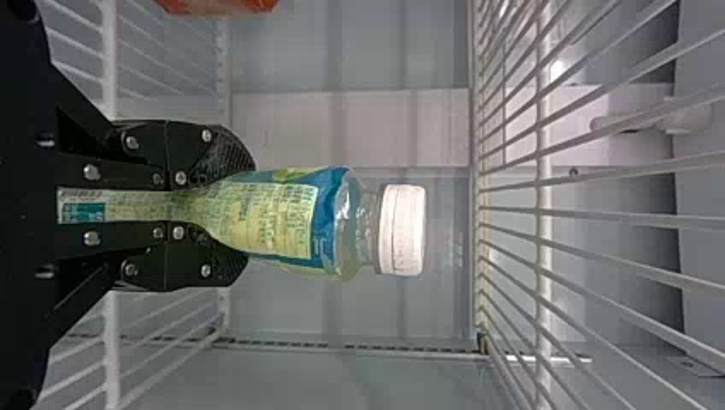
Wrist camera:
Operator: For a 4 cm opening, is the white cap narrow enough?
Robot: Yes.
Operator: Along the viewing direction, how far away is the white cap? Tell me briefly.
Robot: The distance from the camera to the white cap is 15.0 cm.
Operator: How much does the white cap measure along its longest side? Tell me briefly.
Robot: Lengthwise, the white cap comes in at around 3.8 cm.
